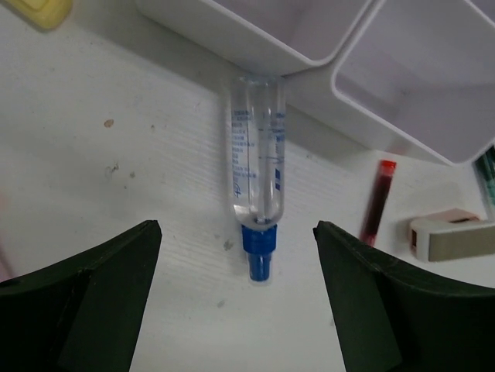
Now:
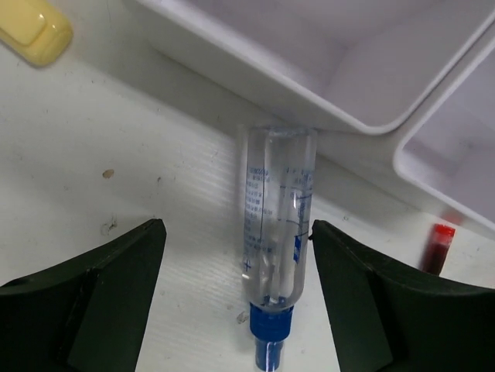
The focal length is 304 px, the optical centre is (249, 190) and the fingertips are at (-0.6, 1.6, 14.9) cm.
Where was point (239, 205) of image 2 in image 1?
[225, 147]
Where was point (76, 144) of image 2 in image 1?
[79, 98]
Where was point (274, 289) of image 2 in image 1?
[260, 212]
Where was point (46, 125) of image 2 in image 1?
[53, 83]
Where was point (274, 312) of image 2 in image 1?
[262, 230]
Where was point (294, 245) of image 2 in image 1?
[275, 176]
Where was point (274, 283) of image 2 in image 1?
[260, 207]
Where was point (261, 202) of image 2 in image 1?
[245, 138]
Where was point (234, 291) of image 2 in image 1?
[221, 222]
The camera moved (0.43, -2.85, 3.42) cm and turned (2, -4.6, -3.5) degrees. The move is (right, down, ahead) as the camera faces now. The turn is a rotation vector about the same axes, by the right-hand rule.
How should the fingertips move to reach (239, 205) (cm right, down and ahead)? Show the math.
In image 1: (225, 147)
Lens distortion: small
Without the rotation = (225, 147) rotated by (-2, 4.6, 3.5) degrees = (252, 157)
Disparity in y = 157 − 205 = -48 px
Pixels from centre = 157 − 190 = -33 px
Depth = (focal length × move down − pixels from centre × move ahead) / disparity = (304 × (-2.85) − (-33) × 3.42) / (-48) = (-866.4 − (-112.86)) / (-48) = -753.54 / (-48) = 15.7 cm
Right of the camera = (x − centre x) × depth / focal length = (239 − 249) × 15.7 / 304 = -0.5 cm
Down from the camera = (y − centre y) × depth / focal length = (205 − 190) × 15.7 / 304 = 0.8 cm
From the fingertips = (right, down, depth) − fingertips = (-0.5, 0.8, 15.7) − (-0.6, 1.6, 14.9) = (0.1, -0.8, 0.8) cm
Between the fingers? maybe
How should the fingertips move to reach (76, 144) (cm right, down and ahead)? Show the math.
In image 1: (79, 98)
Lens distortion: small
Without the rotation = (79, 98) rotated by (-2, 4.6, 3.5) degrees = (116, 104)
Disparity in x = 116 − 76 = 40 px
Pixels from centre = 116 − 249 = -133 px
Depth = (focal length × move right − pixels from centre × move ahead) / disparity = (304 × 0.43 − (-133) × 3.42) / 40 = (130.72 − (-454.86)) / 40 = 585.58 / 40 = 14.6 cm
Right of the camera = (x − centre x) × depth / focal length = (76 − 249) × 14.6 / 304 = -8.3 cm
Down from the camera = (y − centre y) × depth / focal length = (144 − 190) × 14.6 / 304 = -2.2 cm
From the fingertips = (right, down, depth) − fingertips = (-8.3, -2.2, 14.6) − (-0.6, 1.6, 14.9) = (-7.7, -3.8, -0.3) cm
Between the fingers? no
